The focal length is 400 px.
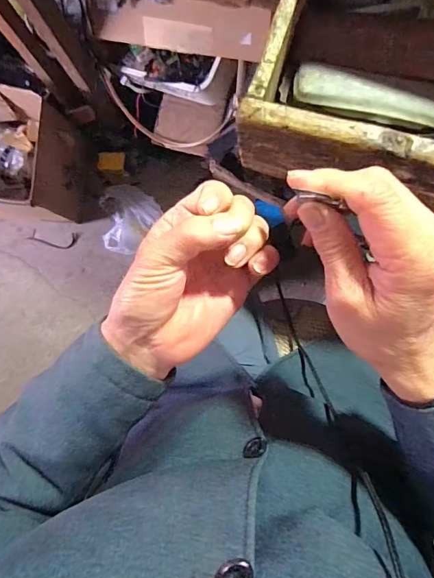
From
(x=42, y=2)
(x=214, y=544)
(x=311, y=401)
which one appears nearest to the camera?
(x=214, y=544)

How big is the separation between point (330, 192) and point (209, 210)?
7.2 cm

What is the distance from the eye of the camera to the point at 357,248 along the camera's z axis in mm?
233

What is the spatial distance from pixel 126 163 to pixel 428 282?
1001mm

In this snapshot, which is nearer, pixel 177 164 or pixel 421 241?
pixel 421 241

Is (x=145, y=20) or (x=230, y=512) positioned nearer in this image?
(x=230, y=512)

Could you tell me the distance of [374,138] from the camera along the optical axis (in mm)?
318

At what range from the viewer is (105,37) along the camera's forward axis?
0.757 metres

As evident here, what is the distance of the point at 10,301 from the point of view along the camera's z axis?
1071 mm

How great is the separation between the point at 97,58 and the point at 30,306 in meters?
0.660

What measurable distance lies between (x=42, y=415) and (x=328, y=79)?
0.384 meters

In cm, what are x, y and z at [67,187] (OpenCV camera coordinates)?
(-40.0, -27.1, 103.1)

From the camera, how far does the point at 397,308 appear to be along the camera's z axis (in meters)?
0.223

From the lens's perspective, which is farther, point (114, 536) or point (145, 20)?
point (145, 20)

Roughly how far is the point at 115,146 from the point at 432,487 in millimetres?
1003

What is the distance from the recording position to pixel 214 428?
1.184 feet

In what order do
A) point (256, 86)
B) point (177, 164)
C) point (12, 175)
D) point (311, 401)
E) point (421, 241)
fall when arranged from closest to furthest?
point (421, 241), point (256, 86), point (311, 401), point (12, 175), point (177, 164)

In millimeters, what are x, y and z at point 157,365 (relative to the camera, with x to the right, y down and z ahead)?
(-43, 54, 282)

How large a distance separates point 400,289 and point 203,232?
0.113 meters

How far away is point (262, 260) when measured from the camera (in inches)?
10.36

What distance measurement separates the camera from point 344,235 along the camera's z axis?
230 millimetres

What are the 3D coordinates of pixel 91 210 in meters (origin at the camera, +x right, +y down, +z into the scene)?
(-0.358, -0.224, 1.101)

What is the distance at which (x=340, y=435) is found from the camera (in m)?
0.418
